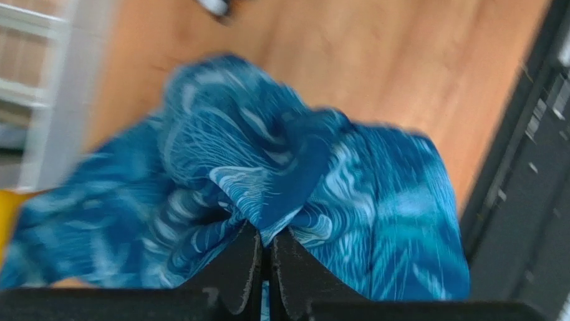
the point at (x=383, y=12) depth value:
460 millimetres.
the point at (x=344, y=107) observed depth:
464 millimetres.
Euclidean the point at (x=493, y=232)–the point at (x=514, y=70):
181 millimetres.
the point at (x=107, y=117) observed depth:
462 millimetres.
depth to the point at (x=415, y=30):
460 millimetres.
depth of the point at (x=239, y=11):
464 millimetres.
